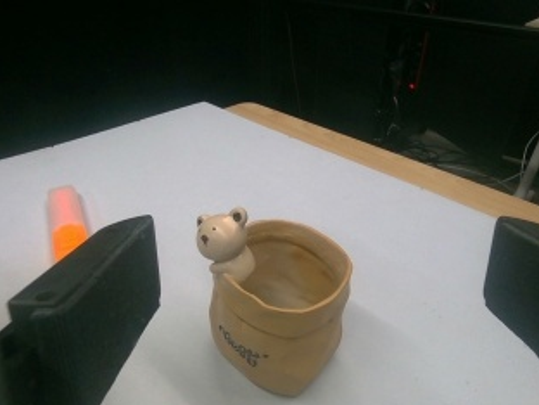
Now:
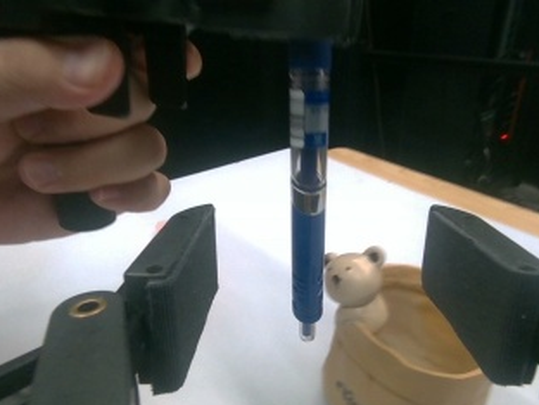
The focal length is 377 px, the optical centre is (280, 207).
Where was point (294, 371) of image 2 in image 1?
[189, 321]
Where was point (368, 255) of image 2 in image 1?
[233, 215]
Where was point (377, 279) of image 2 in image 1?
[241, 236]
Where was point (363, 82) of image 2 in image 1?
[276, 31]
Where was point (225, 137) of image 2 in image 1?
[133, 92]
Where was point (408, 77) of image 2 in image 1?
[320, 26]
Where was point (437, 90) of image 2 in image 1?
[349, 41]
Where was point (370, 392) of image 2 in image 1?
[242, 331]
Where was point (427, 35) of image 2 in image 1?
out of view
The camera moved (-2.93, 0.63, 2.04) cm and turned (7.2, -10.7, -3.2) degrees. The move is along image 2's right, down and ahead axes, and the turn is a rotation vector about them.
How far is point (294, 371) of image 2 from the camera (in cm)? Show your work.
In image 1: (189, 321)
Lens distortion: small
Without the rotation = (189, 321) rotated by (-7.2, 10.7, 3.2) degrees = (251, 367)
Parallax in x = 251 - 294 = -43 px
Pixels from centre = 251 - 280 = -29 px
Depth = (focal length * move right - pixels from centre * move ahead) / parallax = (377 * (-2.93) - (-29) * 2.04) / (-43) = (-1104.61 - (-59.16)) / (-43) = -1045.45 / (-43) = 24.3 cm
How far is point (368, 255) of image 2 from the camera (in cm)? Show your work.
In image 1: (233, 215)
Lens distortion: small
Without the rotation = (233, 215) rotated by (-7.2, 10.7, 3.2) degrees = (302, 262)
Parallax in x = 302 - 368 = -66 px
Pixels from centre = 302 - 280 = 22 px
Depth = (focal length * move right - pixels from centre * move ahead) / parallax = (377 * (-2.93) - 22 * 2.04) / (-66) = (-1104.61 - 44.88) / (-66) = -1149.49 / (-66) = 17.4 cm
